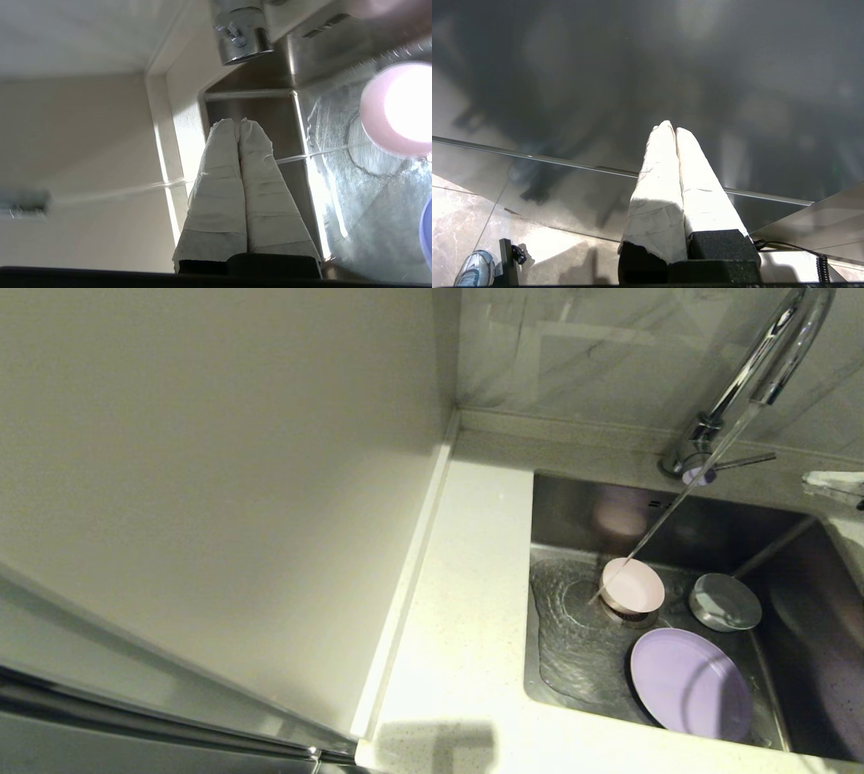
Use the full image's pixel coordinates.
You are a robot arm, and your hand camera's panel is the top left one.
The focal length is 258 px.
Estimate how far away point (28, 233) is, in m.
0.532
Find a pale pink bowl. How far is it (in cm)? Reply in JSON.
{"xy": [410, 108], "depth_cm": 35.2}
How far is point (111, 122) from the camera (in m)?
0.612
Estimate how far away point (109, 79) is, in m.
0.615
